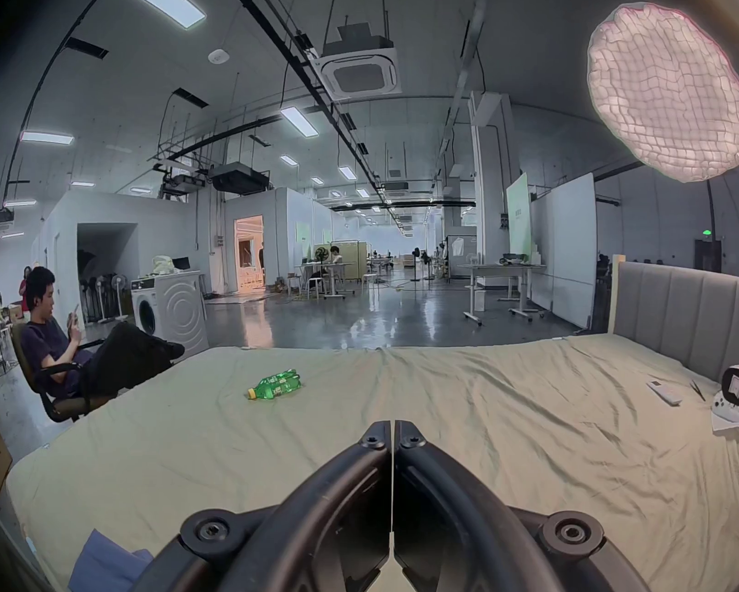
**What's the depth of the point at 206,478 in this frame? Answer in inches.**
approx. 13.4 inches

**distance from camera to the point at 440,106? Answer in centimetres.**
approx. 523.0 centimetres

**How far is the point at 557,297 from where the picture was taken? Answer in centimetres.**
approx. 292.9 centimetres

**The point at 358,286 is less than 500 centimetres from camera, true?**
no

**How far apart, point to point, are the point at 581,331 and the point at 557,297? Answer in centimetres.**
approx. 86.3 centimetres

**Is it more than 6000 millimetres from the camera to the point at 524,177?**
no

